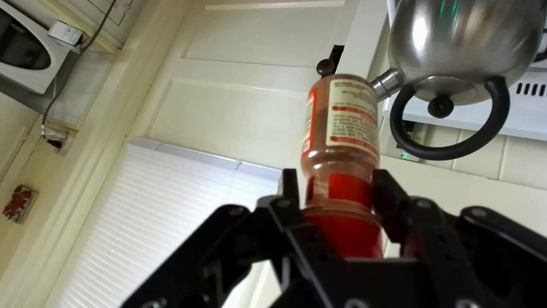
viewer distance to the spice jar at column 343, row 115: 17 cm
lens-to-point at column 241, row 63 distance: 122 cm
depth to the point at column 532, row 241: 10 cm
